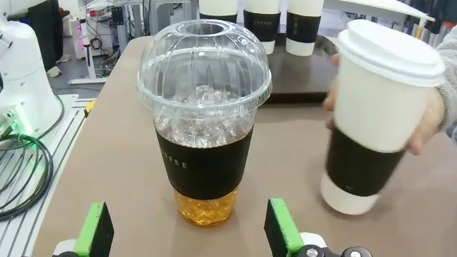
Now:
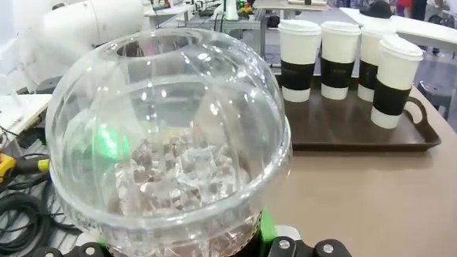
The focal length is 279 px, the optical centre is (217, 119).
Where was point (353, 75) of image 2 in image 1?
[280, 30]
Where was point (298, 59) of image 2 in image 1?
[219, 10]
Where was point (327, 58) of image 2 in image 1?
[251, 10]
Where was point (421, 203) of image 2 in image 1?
hidden
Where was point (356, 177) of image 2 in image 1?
[287, 128]
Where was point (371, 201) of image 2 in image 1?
[306, 152]
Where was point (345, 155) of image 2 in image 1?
[273, 106]
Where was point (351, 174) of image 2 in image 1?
[280, 126]
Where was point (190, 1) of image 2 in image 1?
out of view
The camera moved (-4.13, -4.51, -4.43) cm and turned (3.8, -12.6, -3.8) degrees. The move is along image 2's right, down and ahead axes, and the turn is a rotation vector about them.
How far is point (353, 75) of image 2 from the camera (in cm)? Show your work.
Match in image 1: (280, 30)
Lens distortion: too large to triangulate
Depth by eye ~ 66.7 cm
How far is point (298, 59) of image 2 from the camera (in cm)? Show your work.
Match in image 1: (219, 10)
Lens distortion: too large to triangulate
Depth by eye ~ 53.5 cm
